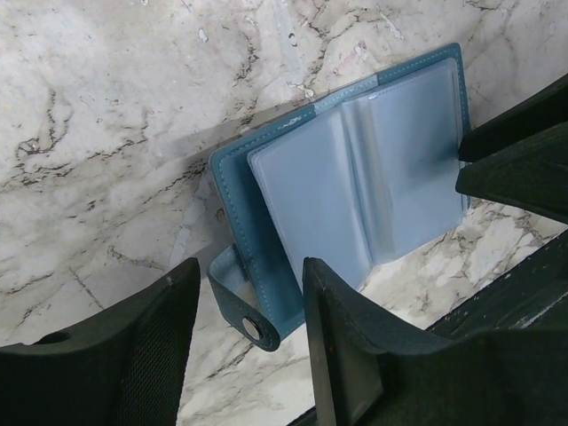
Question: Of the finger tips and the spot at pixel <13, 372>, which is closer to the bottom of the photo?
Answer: the spot at pixel <13, 372>

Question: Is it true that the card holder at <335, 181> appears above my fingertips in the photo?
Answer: yes

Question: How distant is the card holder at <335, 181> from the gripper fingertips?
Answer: 6.3 cm

